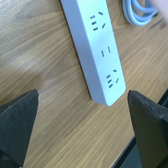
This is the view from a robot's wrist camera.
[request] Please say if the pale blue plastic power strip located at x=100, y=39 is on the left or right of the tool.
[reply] right
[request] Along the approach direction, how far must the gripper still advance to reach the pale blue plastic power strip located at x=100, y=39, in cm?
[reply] about 7 cm
